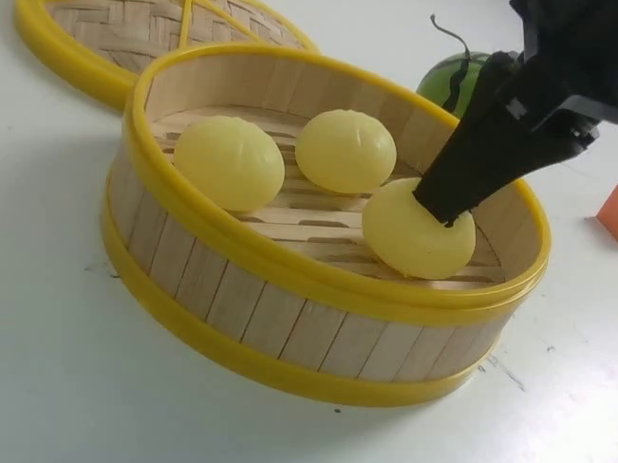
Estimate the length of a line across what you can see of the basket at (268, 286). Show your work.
True span ≈ 19.4 cm
Edges: (121, 138), (509, 318)
Span in pixels = √((509 − 121)² + (318 − 138)²) = 428 px
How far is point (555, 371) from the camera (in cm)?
46.9
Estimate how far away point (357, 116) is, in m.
0.44
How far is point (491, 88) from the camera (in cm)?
36.3
